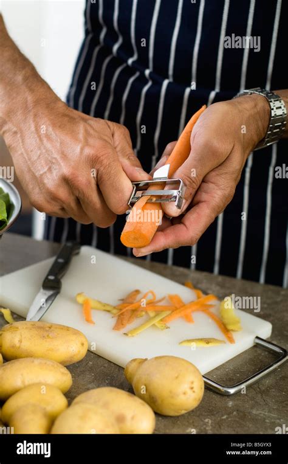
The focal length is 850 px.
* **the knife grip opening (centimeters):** 2.2
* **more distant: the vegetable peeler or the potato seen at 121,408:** vegetable peeler
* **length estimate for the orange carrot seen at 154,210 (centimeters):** 18.1
